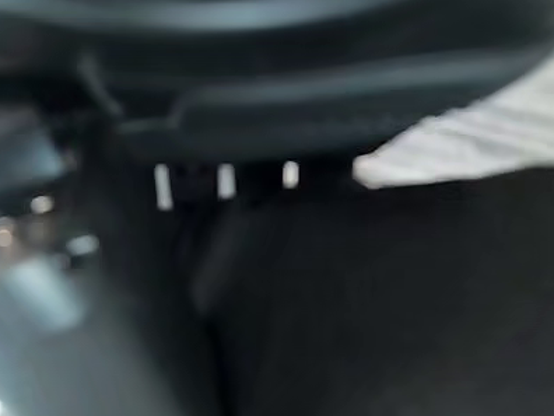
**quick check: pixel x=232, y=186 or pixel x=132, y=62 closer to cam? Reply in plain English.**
Pixel x=132, y=62 is in front.

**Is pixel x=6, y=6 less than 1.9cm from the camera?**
No

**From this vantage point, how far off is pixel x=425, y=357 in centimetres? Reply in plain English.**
Somewhere near 7.7cm.

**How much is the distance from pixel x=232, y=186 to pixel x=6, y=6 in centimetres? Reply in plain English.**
Looks like 5.6cm.

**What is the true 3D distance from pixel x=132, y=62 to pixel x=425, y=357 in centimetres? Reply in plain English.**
About 6.9cm apart.

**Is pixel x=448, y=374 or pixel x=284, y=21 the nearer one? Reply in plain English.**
Pixel x=284, y=21.

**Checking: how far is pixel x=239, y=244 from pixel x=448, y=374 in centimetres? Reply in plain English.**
It comes to 4.8cm.

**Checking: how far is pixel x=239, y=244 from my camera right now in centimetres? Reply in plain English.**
9.1cm from the camera.

